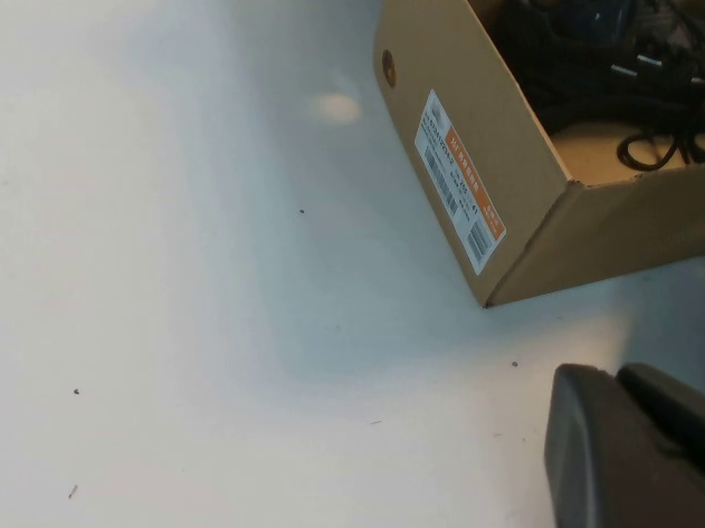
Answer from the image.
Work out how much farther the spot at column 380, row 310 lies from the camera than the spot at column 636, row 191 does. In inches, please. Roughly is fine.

about 3 inches

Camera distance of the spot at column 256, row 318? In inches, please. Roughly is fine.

about 16 inches

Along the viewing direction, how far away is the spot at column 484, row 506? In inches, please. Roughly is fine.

about 14 inches

